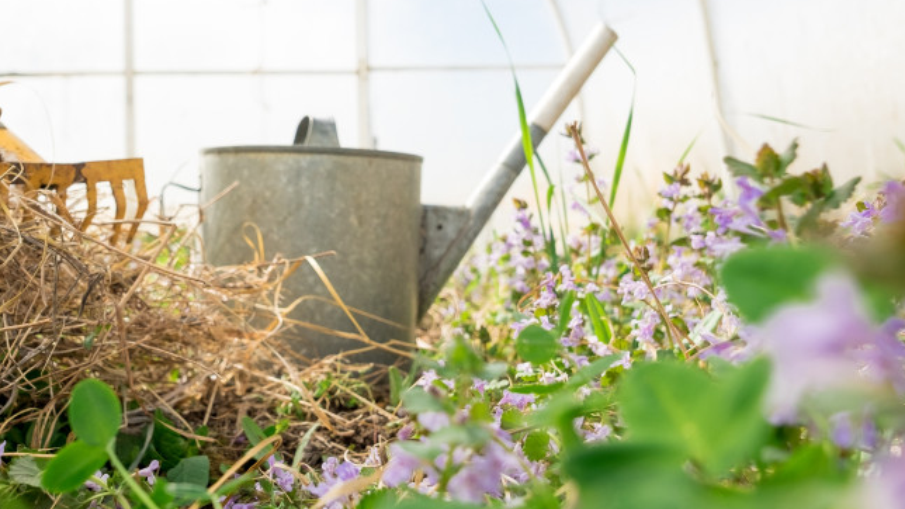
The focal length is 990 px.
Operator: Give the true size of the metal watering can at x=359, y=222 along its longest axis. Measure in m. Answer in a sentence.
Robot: I'd put the metal watering can at x=359, y=222 at 0.508 metres.
